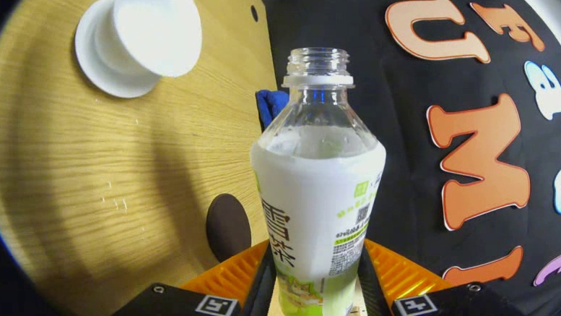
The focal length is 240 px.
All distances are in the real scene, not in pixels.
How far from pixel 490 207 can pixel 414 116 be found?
35.1 cm

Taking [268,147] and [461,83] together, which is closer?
[268,147]

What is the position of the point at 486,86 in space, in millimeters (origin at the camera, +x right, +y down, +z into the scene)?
(560, -216, 414)

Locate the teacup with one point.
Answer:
(157, 22)

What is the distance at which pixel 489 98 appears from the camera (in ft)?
1.35

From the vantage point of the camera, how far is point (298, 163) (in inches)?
3.18

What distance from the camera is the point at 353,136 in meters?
0.09

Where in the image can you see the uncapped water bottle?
(318, 184)

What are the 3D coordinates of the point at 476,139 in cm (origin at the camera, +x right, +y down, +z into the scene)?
(48.5, -4.3, 42.1)

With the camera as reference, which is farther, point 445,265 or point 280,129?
point 445,265

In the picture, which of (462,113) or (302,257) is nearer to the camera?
(302,257)

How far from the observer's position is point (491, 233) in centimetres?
38.4

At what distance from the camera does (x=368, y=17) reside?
1.687 feet

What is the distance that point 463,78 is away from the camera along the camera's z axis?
437mm

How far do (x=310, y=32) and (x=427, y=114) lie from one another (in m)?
0.41

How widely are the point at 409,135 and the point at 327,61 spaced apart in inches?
19.35

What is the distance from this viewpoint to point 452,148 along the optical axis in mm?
444

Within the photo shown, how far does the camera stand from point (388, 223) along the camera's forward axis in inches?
19.41

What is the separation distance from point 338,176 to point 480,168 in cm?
57.9
